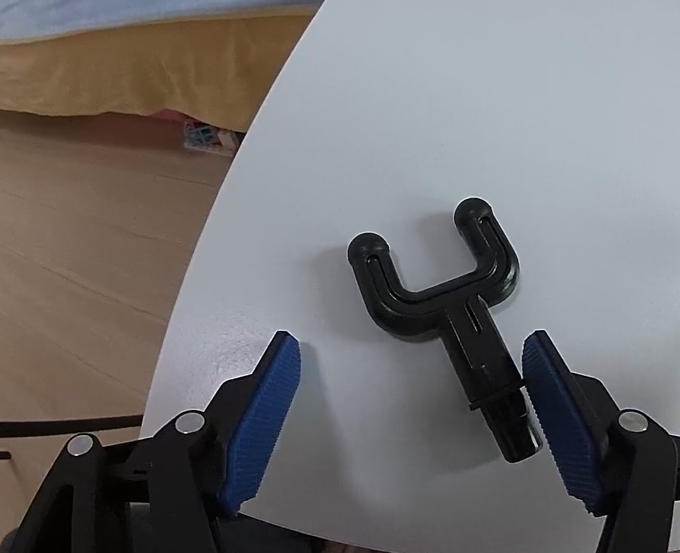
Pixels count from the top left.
estimated 3D distance, the surface at (530, 305) to the surface at (269, 30) - 42 centimeters
camera-to-surface at (649, 38) distance - 17 centimeters
the surface at (530, 305) depth from viewpoint - 13 centimeters
farther item, the surface at (507, 241) vs the surface at (100, 243) - the surface at (100, 243)
depth order the surface at (214, 154) vs the surface at (367, 409) - farther - the surface at (214, 154)
the surface at (269, 30) depth from viewpoint - 39 centimeters
